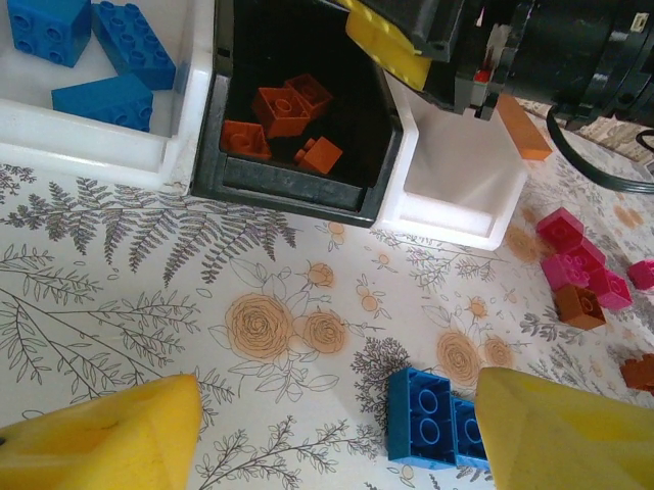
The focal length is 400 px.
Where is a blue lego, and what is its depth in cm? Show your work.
Pixel: (135, 51)
Endpoints: (110, 60), (154, 33)
Span in pixels = √((154 - 110)² + (60 - 33)²) = 52 px
Actual span ≈ 3.5 cm
Distance = focal length × actual span / span in pixels = 400 × 3.5 / 52 = 26.9 cm
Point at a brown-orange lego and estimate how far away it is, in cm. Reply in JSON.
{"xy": [579, 310], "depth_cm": 34.3}
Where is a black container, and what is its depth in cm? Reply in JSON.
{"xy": [271, 41], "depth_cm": 32.5}
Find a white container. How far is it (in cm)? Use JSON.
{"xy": [457, 183], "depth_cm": 36.0}
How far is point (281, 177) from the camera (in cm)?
23.7
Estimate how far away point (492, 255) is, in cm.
36.5
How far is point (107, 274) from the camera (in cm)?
20.3
